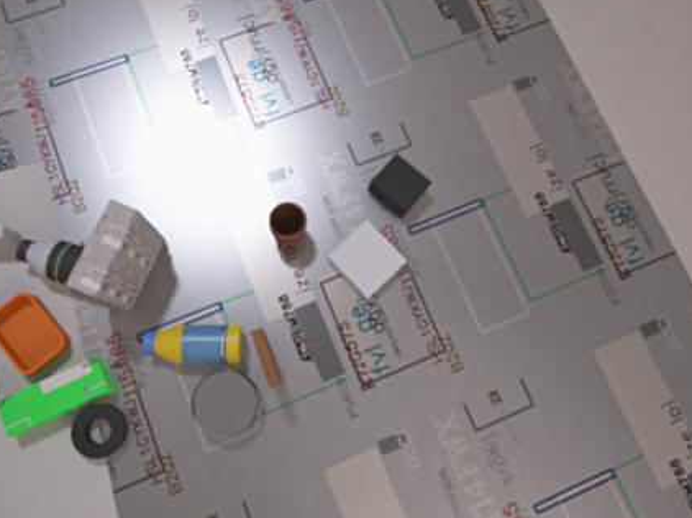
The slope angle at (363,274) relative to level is 1 deg.
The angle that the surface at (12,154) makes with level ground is 0 deg.
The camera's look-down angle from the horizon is 78 deg.
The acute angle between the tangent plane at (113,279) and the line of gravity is 1 deg.
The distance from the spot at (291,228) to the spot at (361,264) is 110 mm.
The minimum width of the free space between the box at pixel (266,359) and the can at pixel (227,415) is 18 mm.
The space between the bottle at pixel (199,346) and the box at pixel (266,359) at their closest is 17 mm.
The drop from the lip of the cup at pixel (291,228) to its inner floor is 56 mm.
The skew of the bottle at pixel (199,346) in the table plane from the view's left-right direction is 1 deg.
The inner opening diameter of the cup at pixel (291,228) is 42 mm.
